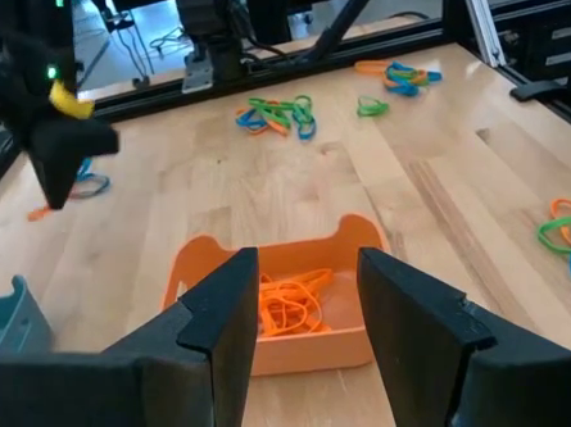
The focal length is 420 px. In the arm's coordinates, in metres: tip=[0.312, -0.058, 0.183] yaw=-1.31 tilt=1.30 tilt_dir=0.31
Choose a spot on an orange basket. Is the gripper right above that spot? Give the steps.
Orange basket: pixel (334, 349)
Spot straight below the gripper: below the picture
Offset right in the picture ≈ -0.002 m
Offset up in the picture ≈ 0.077 m
Picture right, in the arm's axes = (cos(yaw), sin(yaw)) = (cos(-1.31), sin(-1.31)) = (0.258, -0.966)
Picture up, in the arm's axes = (-sin(yaw), cos(yaw)) = (0.966, 0.258)
Move = offset right · picture right + offset up · picture up = -0.002 · (0.258, -0.966) + 0.077 · (0.966, 0.258) = (0.074, 0.022) m
Target = tip + move = (0.312, -0.058) + (0.074, 0.022) = (0.386, -0.036) m
Distance to move = √(0.074² + 0.022²) = 0.077 m
Lined up (within 0.02 m)? 0.077 ≥ 0.02, so no
